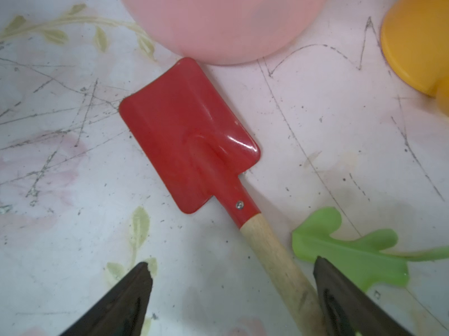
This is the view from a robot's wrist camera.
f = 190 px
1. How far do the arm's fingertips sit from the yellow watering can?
~180 millimetres.
